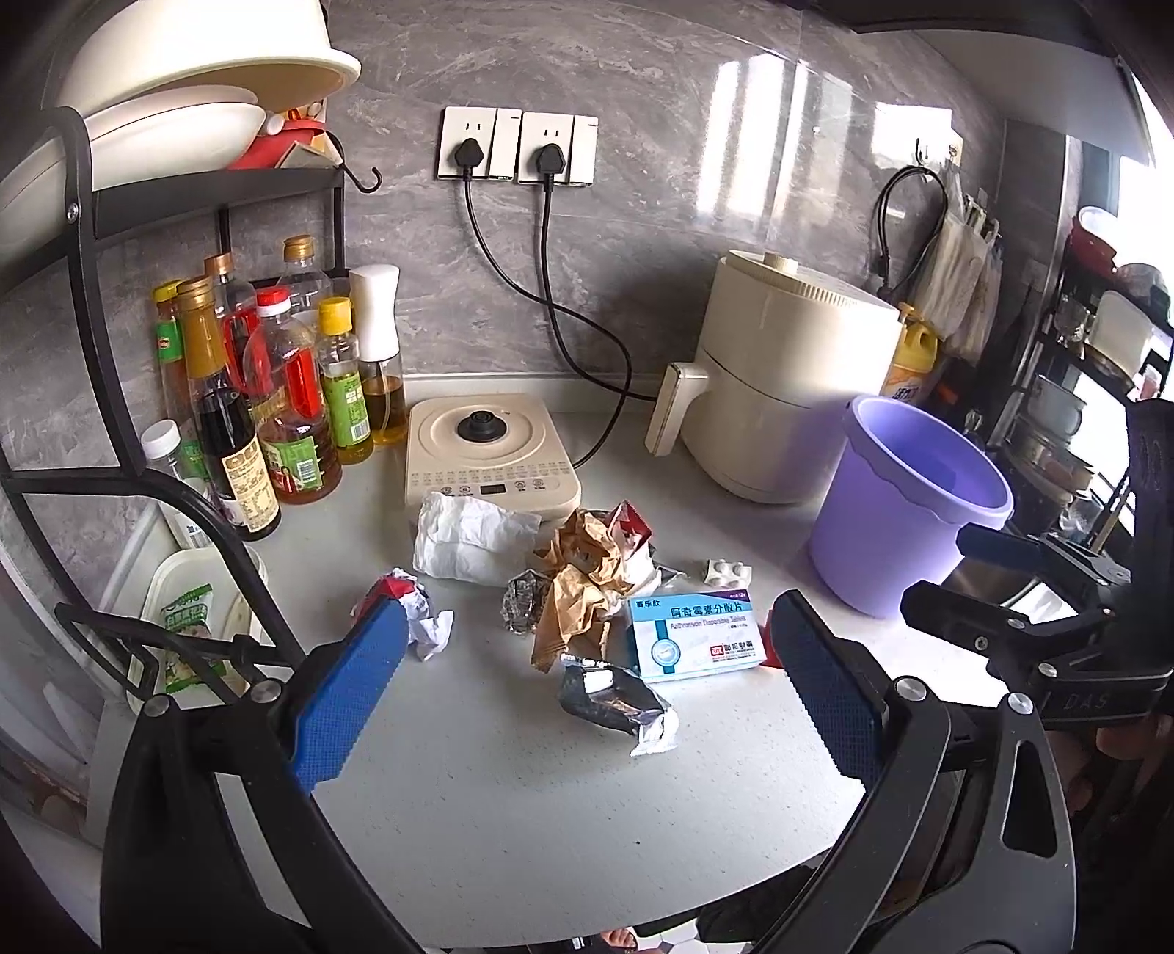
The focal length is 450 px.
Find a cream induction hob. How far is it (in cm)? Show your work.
Pixel: (488, 451)
Endpoints: (407, 440), (571, 465)
Size in the image = sqrt((571 - 407)**2 + (465 - 440)**2) = 166 px
Physical size ~ 17.9 cm
Depth = focal length * physical size / size in the image = 450 * 17.9 / 166 = 48.5 cm
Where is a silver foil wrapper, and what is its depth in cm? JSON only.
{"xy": [612, 696], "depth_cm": 25.2}
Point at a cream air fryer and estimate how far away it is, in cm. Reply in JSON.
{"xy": [786, 382], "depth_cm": 39.8}
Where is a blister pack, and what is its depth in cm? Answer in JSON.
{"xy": [728, 570], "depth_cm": 37.4}
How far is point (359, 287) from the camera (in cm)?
38.8
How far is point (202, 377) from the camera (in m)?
0.256
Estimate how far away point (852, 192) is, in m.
0.491
